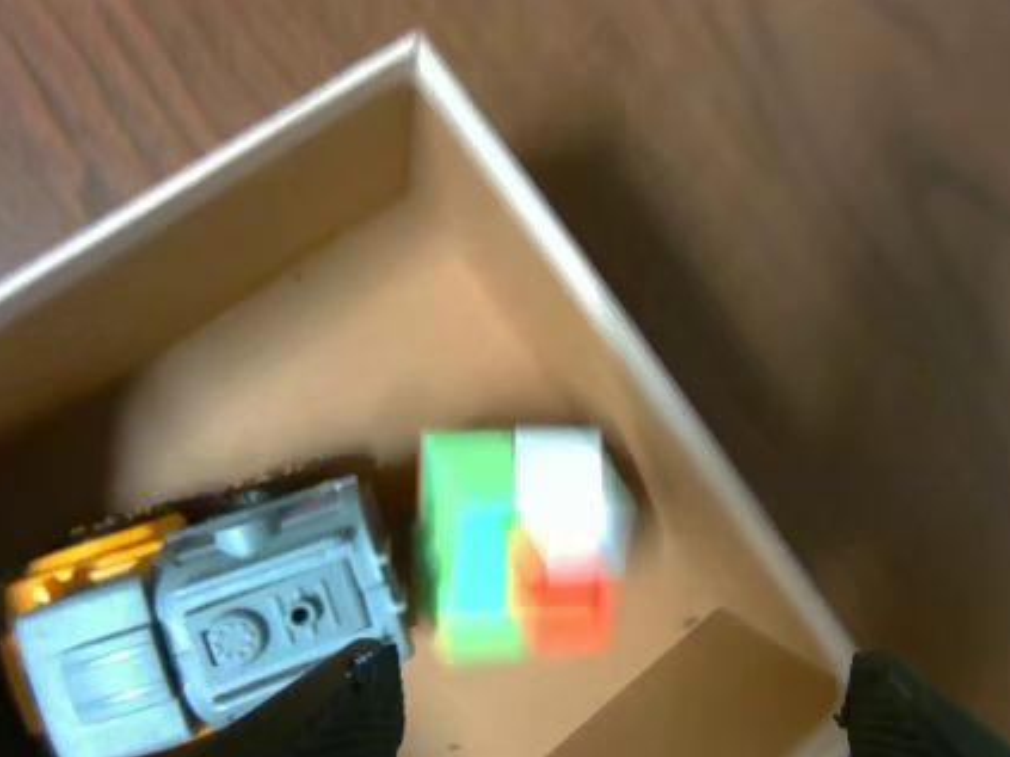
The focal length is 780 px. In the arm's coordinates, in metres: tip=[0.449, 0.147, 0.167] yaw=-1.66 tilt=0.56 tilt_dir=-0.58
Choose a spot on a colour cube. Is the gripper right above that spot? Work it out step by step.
Colour cube: at (526, 512)
Going straight down, the gripper lands at: (493, 576)
Gap right in the image ~ 0.008 m
Gap up in the image ~ 0.018 m
Image right, in the arm's axes = (cos(yaw), sin(yaw)) = (cos(-1.66), sin(-1.66)) = (-0.089, -0.996)
Image up, in the arm's axes = (-sin(yaw), cos(yaw)) = (0.996, -0.089)
Move = gap right * image right + gap up * image up = 0.008 * (-0.089, -0.996) + 0.018 * (0.996, -0.089) = (0.017, -0.010) m
Goal = tip + move = (0.449, 0.147) + (0.017, -0.010) = (0.466, 0.137) m
Length of the move = sqrt(0.017**2 + (-0.010)**2) = 0.01972 m
Lined up (within 0.02 m)? 0.01972 < 0.02, so yes
